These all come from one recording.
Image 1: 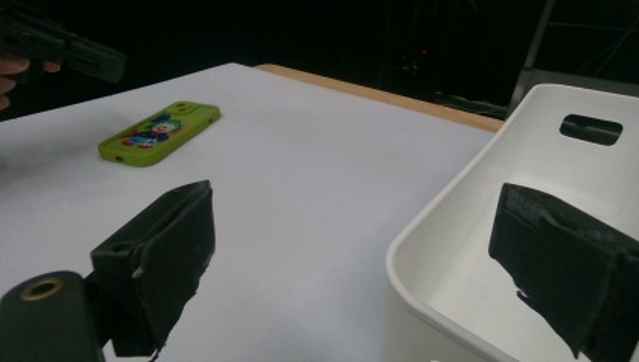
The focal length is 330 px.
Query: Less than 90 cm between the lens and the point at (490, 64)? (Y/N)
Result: N
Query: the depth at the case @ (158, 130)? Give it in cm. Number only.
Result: 39.8
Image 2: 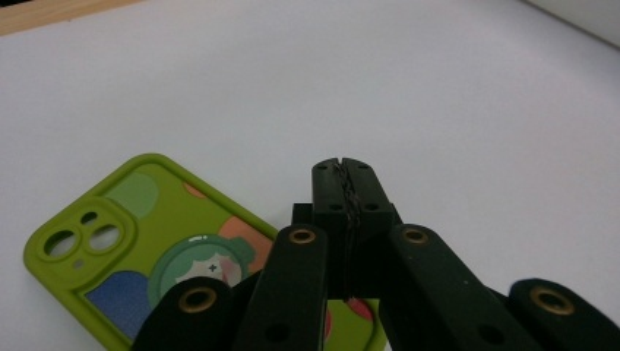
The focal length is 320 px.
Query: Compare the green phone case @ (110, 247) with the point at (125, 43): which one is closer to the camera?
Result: green phone case @ (110, 247)
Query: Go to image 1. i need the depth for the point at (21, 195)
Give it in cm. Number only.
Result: 30.9
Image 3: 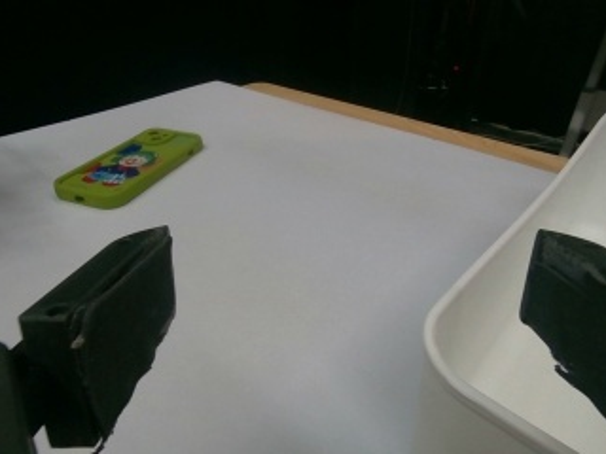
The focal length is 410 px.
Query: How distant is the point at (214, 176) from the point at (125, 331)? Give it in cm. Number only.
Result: 34.6
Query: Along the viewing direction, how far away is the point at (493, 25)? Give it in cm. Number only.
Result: 161.3
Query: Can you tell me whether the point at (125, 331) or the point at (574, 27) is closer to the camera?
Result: point at (125, 331)
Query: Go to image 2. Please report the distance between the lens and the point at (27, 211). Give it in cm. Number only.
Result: 15.9
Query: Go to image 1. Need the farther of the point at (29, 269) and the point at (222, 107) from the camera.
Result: point at (222, 107)
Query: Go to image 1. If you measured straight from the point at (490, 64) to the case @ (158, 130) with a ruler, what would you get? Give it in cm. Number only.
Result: 205.1
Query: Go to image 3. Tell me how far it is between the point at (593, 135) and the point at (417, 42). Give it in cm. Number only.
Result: 140.7
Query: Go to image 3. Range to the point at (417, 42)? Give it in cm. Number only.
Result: 148.0
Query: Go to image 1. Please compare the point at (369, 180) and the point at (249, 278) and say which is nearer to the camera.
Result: point at (249, 278)
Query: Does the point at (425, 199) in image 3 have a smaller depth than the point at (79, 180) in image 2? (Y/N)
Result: N
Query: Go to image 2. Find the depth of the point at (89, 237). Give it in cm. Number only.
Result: 14.2
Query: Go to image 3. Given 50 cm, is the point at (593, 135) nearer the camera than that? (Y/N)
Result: Y
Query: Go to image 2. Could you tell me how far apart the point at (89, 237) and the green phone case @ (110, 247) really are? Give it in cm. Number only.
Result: 1.3
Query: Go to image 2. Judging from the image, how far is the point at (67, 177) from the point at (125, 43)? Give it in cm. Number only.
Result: 12.8
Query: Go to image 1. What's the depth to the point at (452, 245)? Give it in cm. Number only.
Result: 21.1
